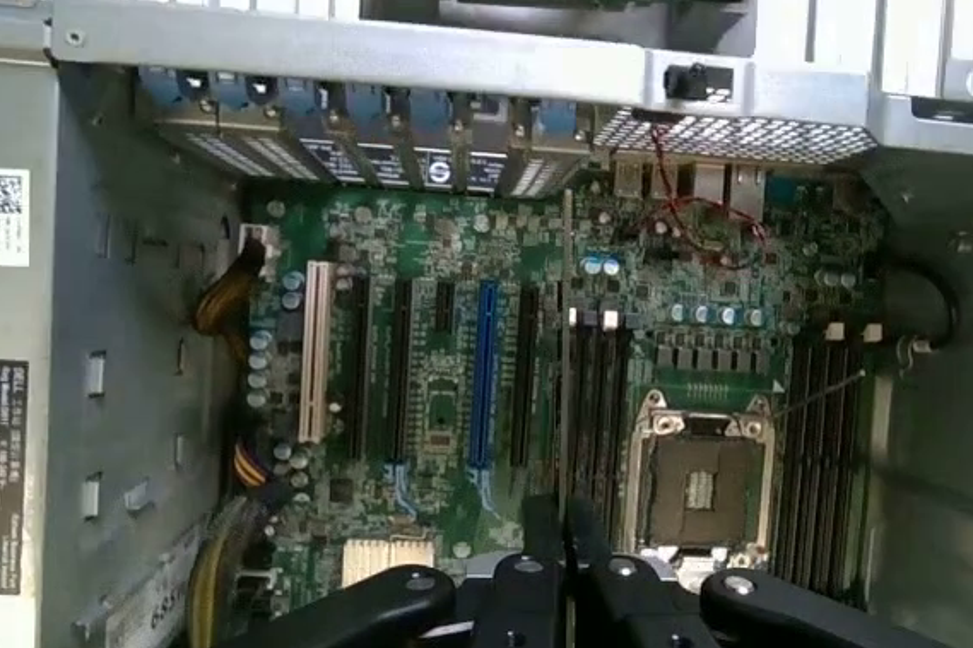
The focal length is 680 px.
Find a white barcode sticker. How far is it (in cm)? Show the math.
Location: (0, 217)
Endpoints: (3, 168), (3, 265)
Size in pixels = 265 − 168 = 97 px
Physical size ≈ 2.6 cm
Depth = focal length × physical size ÷ size in pixels = 680 × 2.6 ÷ 97 = 18.2 cm
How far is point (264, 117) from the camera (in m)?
0.222
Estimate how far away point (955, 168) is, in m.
0.239
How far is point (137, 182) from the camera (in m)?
0.229
